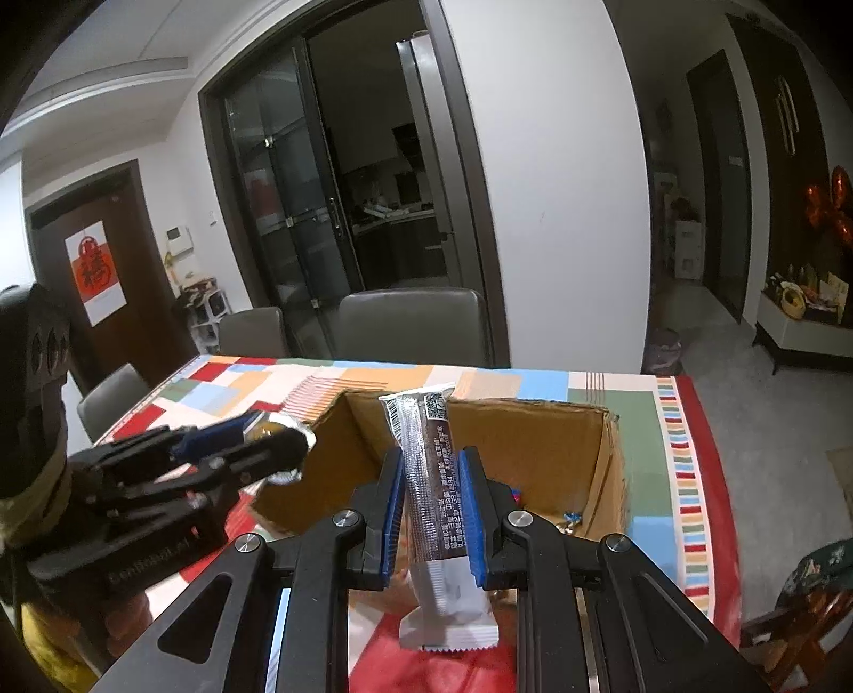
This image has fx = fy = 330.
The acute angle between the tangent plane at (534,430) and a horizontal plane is 90°.
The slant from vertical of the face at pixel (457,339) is 28°.
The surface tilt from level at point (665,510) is 0°.
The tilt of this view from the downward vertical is 64°.
